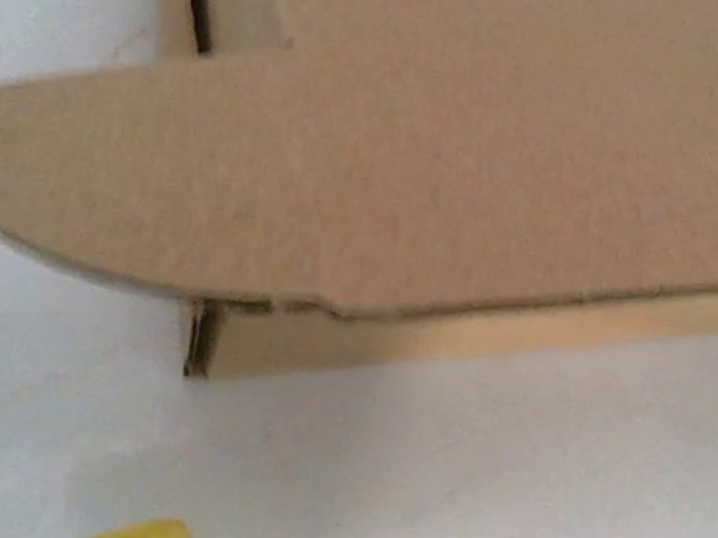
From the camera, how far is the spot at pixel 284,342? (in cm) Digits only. 19.3
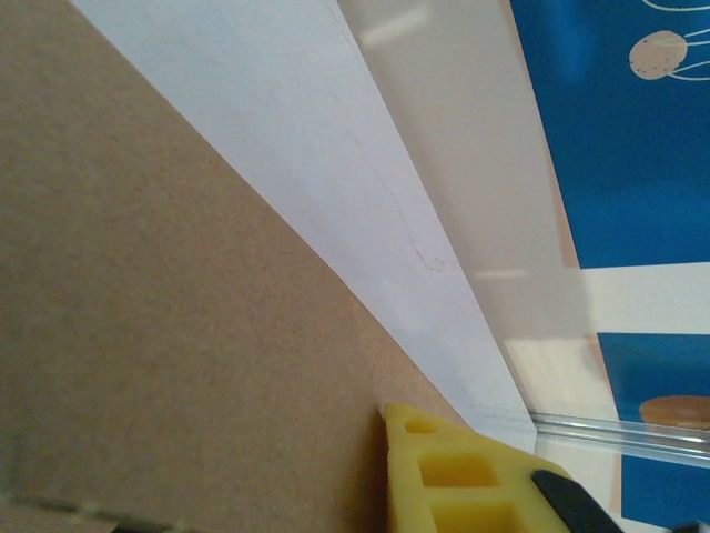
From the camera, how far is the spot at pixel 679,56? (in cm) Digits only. 31.6
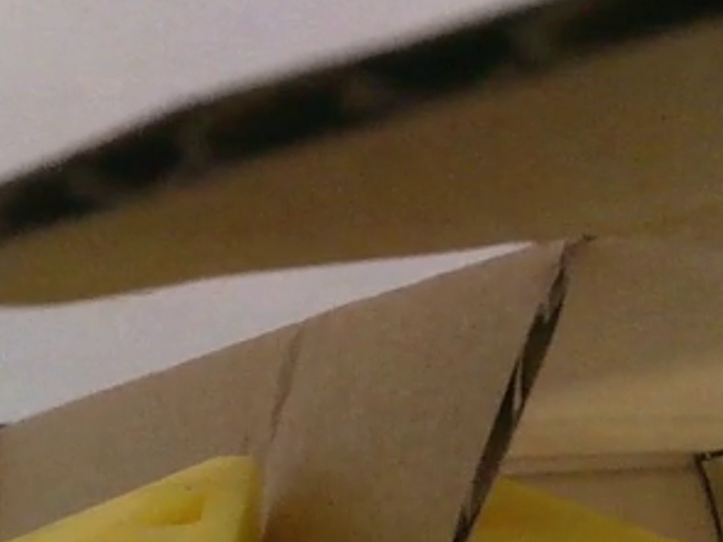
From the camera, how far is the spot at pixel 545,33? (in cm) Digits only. 4.4
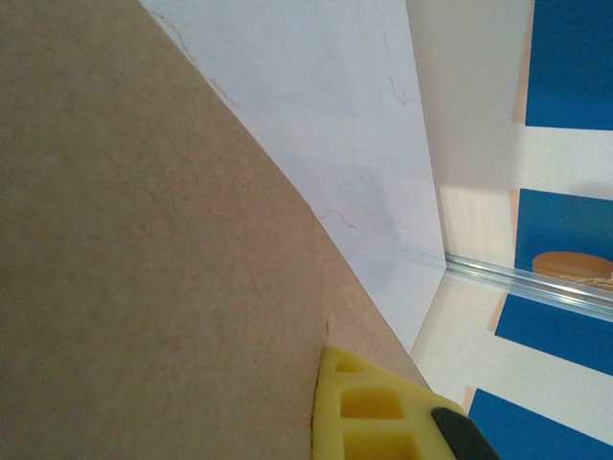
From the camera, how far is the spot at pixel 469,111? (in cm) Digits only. 51.6
